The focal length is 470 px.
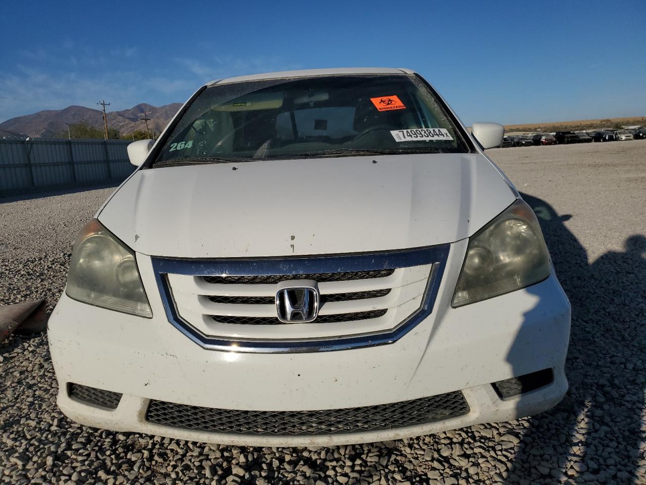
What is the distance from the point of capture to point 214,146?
2.71m

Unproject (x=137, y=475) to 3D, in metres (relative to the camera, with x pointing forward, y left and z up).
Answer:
(1.81, 0.72, -0.90)

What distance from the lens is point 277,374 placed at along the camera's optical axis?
1.49 meters

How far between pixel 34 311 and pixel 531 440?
320 cm

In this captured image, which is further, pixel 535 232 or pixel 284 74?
pixel 284 74

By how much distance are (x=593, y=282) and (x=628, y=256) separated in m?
1.00

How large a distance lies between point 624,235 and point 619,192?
182 inches

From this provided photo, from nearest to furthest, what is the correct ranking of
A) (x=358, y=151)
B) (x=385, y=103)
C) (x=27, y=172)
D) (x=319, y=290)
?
(x=319, y=290)
(x=358, y=151)
(x=385, y=103)
(x=27, y=172)

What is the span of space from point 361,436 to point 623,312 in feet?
8.37

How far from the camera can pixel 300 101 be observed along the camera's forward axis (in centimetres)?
291

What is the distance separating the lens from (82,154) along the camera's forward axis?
2402 cm

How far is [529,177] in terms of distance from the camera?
13516mm

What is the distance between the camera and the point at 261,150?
2.51 meters

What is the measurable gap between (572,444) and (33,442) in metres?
2.28

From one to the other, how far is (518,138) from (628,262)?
52.2 meters

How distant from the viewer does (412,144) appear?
2.38m

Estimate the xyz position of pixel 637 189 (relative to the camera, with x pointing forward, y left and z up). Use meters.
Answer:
(9.44, -6.33, 1.06)

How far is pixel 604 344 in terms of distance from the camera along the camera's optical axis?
9.08 feet

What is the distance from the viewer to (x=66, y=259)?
17.5 ft

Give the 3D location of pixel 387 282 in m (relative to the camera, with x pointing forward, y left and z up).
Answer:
(1.57, -0.22, -0.13)

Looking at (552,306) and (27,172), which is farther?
(27,172)

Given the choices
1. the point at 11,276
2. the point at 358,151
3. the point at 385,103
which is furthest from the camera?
the point at 11,276

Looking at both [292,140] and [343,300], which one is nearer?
[343,300]
